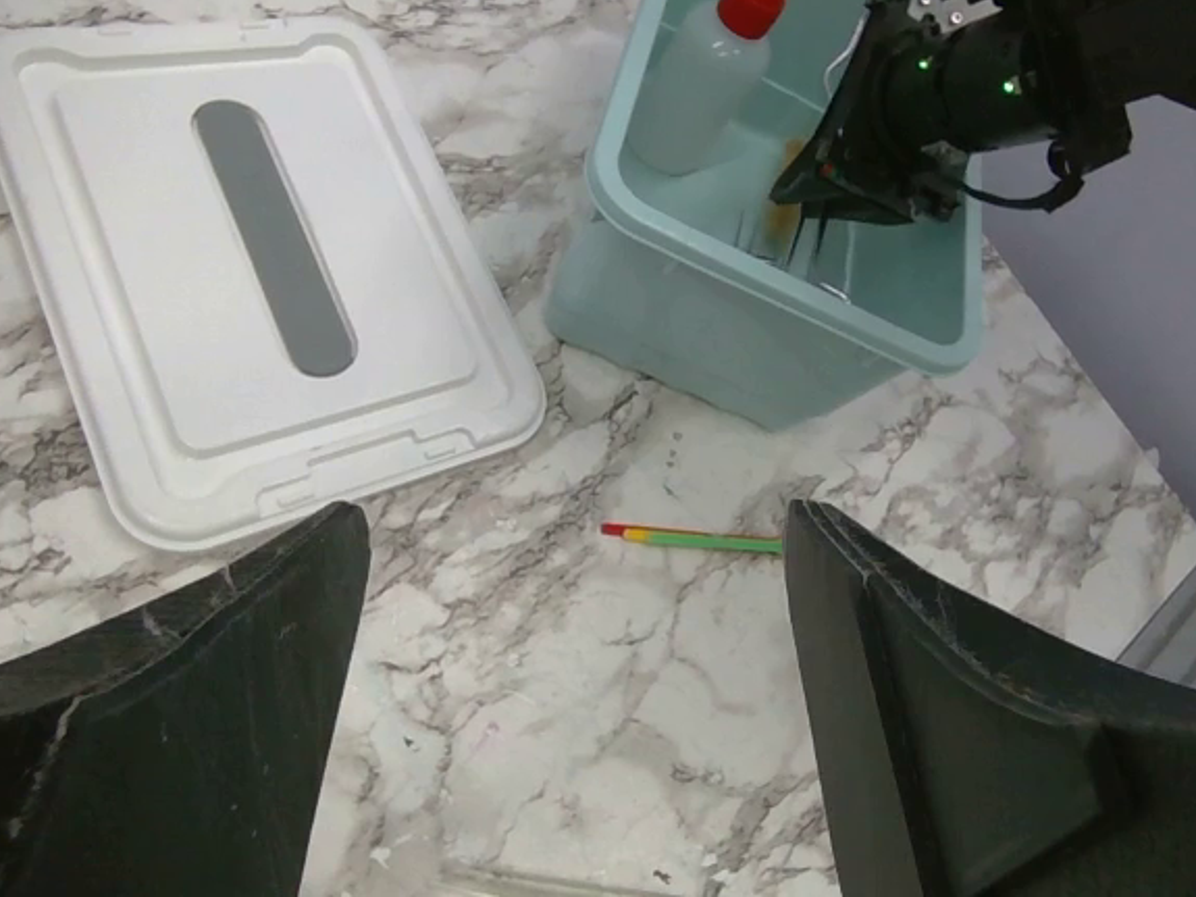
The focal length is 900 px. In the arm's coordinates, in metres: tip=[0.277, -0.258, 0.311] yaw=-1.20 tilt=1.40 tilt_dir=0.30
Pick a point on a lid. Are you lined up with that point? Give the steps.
Lid: pixel (300, 367)
Spot straight below the gripper: (337, 762)
Offset right in the image ≈ -0.047 m
Offset up in the image ≈ 0.175 m
Image right, in the arm's axes = (cos(yaw), sin(yaw)) = (cos(-1.20), sin(-1.20)) = (0.362, -0.932)
Image up, in the arm's axes = (-sin(yaw), cos(yaw)) = (0.932, 0.362)
Move = offset right × image right + offset up × image up = -0.047 × (0.362, -0.932) + 0.175 × (0.932, 0.362) = (0.146, 0.107) m
New position = tip + move = (0.277, -0.258) + (0.146, 0.107) = (0.423, -0.151) m
Distance to move = √(0.146² + 0.107²) = 0.181 m
Lined up (within 0.02 m)? 0.181 ≥ 0.02, so no
